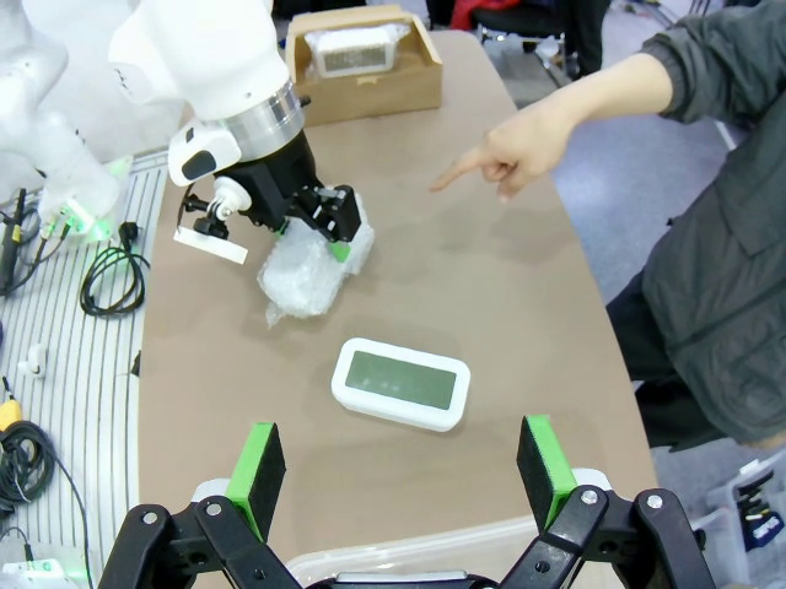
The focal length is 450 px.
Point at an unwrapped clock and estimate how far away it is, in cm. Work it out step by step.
Position in the image: (402, 383)
Endpoints: (335, 369), (466, 399)
Apparent span = sqrt((466 - 335)**2 + (399 - 369)**2) = 134 px
Physical span ~ 13.6 cm
Depth = focal length * physical span / apparent span = 450 * 13.6 / 134 = 45.7 cm
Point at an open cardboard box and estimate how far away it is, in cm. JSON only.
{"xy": [367, 80], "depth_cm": 62.5}
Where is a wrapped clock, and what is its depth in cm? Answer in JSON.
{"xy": [302, 276], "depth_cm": 46.8}
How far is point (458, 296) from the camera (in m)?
0.537
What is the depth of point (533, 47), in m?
2.323
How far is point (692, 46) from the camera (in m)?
0.374
